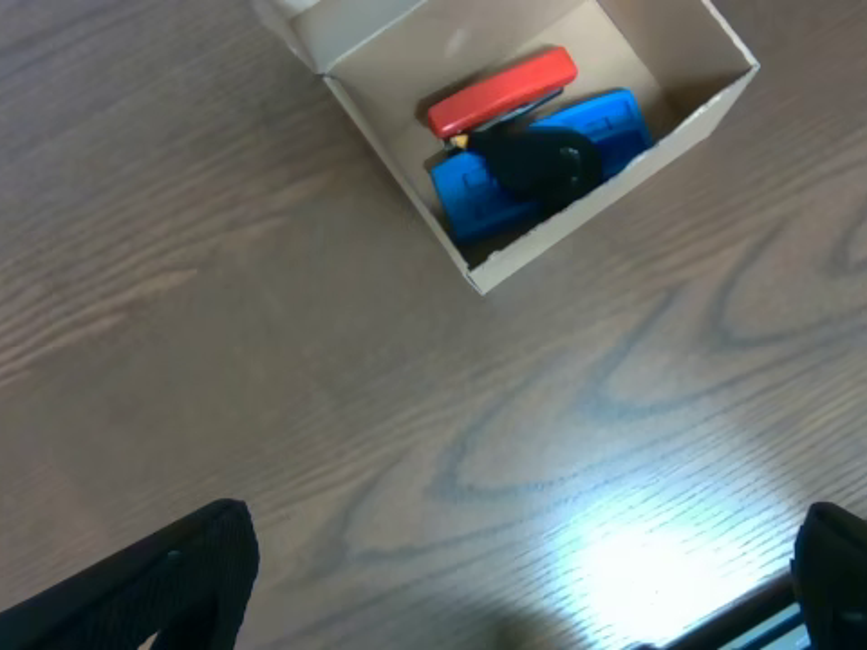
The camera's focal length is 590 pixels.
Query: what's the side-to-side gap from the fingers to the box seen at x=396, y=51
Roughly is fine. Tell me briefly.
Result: Probably 3 inches to the left.
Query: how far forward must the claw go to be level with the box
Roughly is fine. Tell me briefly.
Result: Around 12 inches forward.
